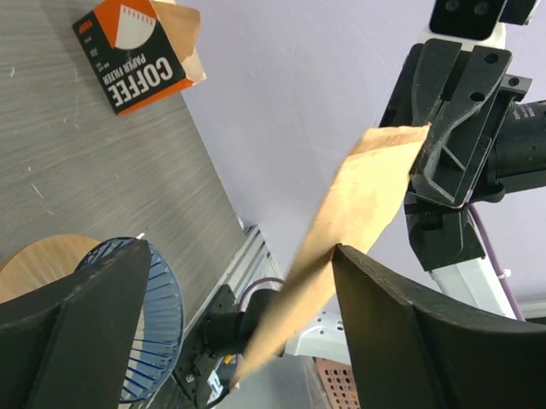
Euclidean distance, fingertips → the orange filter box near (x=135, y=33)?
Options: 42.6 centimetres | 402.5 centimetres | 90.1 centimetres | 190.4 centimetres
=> 42.6 centimetres
